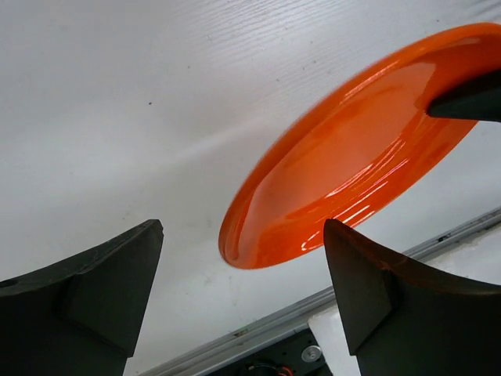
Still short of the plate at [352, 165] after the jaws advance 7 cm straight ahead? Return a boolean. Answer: false
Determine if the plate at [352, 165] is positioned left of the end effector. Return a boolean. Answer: false
